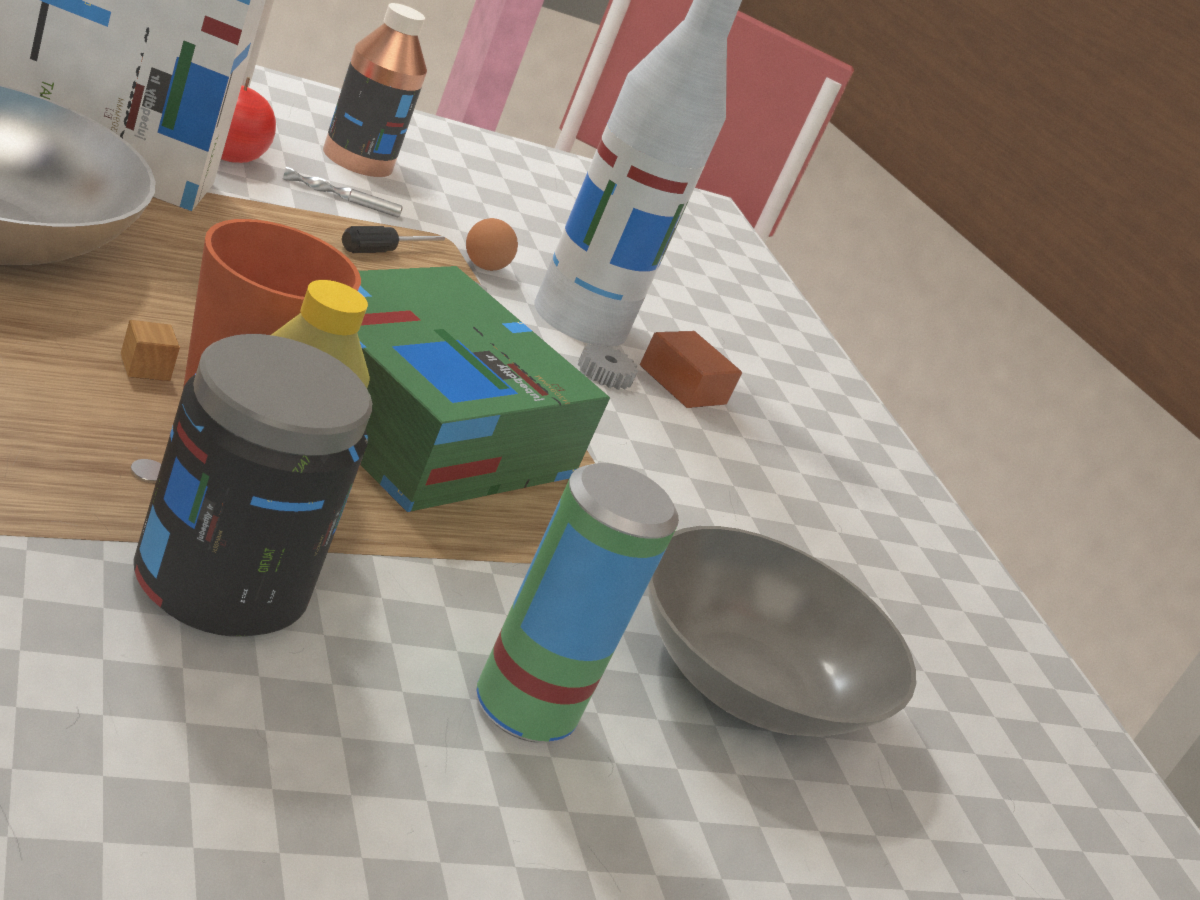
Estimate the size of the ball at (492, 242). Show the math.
Actual span ≈ 3.9 cm
Opposite edges: (492, 218), (492, 270)
Apparent span = 270 − 218 = 52 px
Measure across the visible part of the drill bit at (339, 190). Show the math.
Actual span ≈ 9.3 cm
Opposite edges: (284, 172), (401, 211)
Apparent span = √((401 − 284)² + (211 − 172)²) = 123 px
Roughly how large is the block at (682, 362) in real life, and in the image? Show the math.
Actual span ≈ 7.4 cm
Opposite edges: (652, 336), (727, 401)
Apparent span = √((727 − 652)² + (401 − 336)²) = 99 px
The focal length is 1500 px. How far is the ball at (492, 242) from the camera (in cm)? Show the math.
Depth = focal length × actual span / apparent span = 1500 × 3.9 / 52 = 112.5 cm
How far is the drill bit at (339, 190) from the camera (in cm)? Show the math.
Depth = focal length × actual span / apparent span = 1500 × 9.3 / 123 = 113.4 cm
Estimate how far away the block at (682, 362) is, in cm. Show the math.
Depth = focal length × actual span / apparent span = 1500 × 7.4 / 99 = 112.1 cm
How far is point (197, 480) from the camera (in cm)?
65.5
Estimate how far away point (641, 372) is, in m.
1.110
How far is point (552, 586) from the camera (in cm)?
67.6
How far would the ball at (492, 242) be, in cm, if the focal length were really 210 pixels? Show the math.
Depth = focal length × actual span / apparent span = 210 × 3.9 / 52 = 15.8 cm
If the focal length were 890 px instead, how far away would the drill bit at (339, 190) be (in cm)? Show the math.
Depth = focal length × actual span / apparent span = 890 × 9.3 / 123 = 67.3 cm
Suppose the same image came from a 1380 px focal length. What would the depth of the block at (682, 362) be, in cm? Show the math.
Depth = focal length × actual span / apparent span = 1380 × 7.4 / 99 = 103.2 cm
